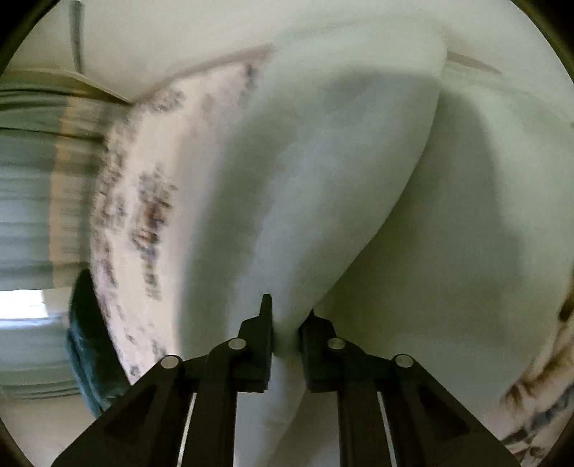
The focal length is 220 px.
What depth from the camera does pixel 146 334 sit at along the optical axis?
241mm

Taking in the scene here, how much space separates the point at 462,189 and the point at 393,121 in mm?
43

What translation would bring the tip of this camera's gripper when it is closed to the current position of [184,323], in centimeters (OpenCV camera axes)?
(-9.1, 3.1, 4.2)

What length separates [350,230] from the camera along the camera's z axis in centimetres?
9.6

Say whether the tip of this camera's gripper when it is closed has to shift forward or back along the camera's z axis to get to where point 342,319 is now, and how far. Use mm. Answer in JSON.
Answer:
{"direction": "back", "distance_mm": 28}

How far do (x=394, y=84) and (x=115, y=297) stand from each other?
52.4 centimetres

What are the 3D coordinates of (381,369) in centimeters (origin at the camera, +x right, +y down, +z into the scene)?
(3.2, 4.2, 6.4)

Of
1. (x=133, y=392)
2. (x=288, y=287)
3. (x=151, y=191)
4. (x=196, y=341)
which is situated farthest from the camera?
(x=151, y=191)

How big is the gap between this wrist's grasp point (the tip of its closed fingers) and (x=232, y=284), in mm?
39

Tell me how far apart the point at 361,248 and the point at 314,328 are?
1.58 inches

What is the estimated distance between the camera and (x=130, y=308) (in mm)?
281

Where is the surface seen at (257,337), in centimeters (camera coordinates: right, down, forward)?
(-1.2, 3.6, 8.2)

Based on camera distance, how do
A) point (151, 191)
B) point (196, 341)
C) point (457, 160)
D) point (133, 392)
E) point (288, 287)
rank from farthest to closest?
point (151, 191), point (196, 341), point (288, 287), point (457, 160), point (133, 392)

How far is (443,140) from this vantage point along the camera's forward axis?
0.074 meters

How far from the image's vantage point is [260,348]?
7.6 centimetres

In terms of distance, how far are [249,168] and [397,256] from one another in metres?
0.094

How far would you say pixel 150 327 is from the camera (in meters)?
0.227

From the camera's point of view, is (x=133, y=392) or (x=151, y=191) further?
(x=151, y=191)

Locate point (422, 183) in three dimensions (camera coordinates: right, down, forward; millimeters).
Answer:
(57, -26, 81)

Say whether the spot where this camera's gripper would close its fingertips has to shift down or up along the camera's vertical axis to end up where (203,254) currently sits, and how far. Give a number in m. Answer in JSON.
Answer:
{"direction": "up", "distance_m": 0.029}

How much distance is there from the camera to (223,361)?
0.214 ft

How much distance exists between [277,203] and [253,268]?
0.039 meters

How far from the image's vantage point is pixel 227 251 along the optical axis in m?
0.138

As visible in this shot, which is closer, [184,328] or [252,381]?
[252,381]

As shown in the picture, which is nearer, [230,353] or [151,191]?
[230,353]

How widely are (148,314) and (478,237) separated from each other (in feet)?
1.017

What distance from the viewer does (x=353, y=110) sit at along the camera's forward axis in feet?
0.302
